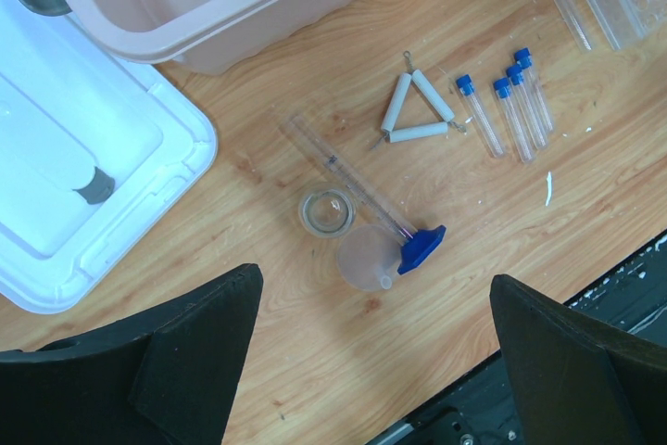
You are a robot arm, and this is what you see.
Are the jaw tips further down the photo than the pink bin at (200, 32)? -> Yes.
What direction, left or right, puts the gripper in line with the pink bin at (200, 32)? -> Left.
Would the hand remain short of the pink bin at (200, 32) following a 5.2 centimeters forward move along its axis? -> Yes.
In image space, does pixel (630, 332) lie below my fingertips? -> Yes.
